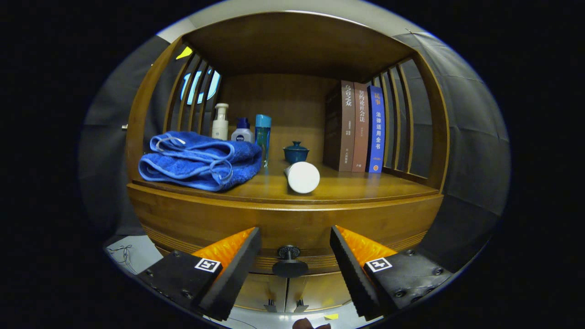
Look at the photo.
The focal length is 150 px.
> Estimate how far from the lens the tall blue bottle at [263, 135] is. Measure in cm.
34.6 cm.
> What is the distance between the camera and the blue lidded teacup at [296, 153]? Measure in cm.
37.6 cm.
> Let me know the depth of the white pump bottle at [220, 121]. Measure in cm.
33.0 cm.
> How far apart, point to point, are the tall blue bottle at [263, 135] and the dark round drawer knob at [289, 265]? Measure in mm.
318 mm.
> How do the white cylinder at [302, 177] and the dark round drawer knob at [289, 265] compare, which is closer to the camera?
The dark round drawer knob.
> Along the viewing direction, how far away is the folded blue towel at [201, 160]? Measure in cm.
15.5 cm.
